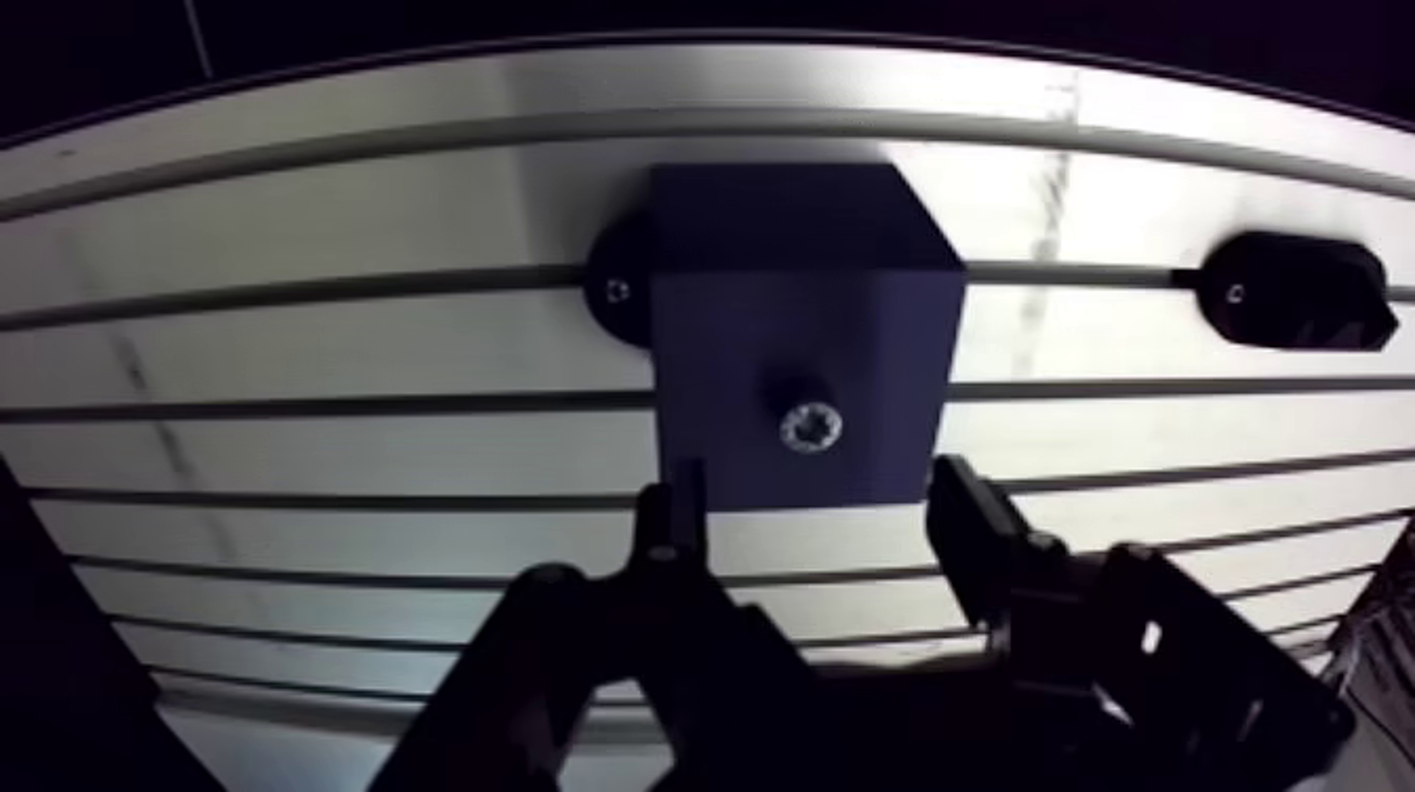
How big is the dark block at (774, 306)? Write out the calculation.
Real size: about 9.7 cm
Endpoints: (772, 165), (778, 508)
Size in the image = sqrt((778 - 772)^2 + (508 - 165)^2) = 343 px
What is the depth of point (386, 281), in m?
0.26
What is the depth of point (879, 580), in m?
0.35
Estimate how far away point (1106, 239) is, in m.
0.24
